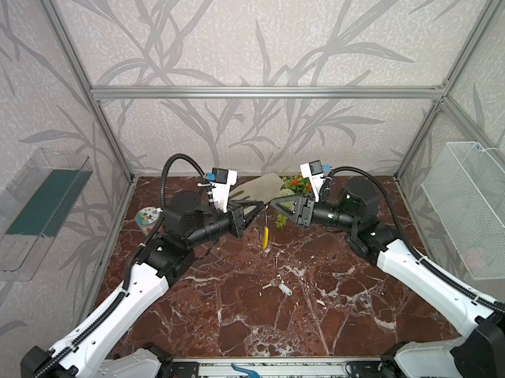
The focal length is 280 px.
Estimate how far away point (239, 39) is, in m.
0.864
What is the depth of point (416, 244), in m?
1.031
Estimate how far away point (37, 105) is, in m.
0.759
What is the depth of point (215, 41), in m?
0.869
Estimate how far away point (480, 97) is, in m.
0.856
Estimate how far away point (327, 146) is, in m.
1.183
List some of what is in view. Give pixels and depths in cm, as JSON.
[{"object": "beige gardening glove", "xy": [263, 187], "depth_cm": 119.5}, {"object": "white pot with flowers", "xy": [294, 185], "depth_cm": 99.6}]
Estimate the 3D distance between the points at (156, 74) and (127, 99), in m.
0.153
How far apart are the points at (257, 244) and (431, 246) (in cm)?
65.6
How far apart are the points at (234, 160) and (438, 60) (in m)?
0.799
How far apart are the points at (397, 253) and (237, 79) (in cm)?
73.8
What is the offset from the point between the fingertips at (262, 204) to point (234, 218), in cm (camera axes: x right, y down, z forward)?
-6.0, 2.8, -8.7
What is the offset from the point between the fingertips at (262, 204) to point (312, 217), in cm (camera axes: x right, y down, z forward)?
11.2, 2.9, -2.8
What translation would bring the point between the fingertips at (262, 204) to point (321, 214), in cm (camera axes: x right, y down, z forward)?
12.9, 2.1, -3.6
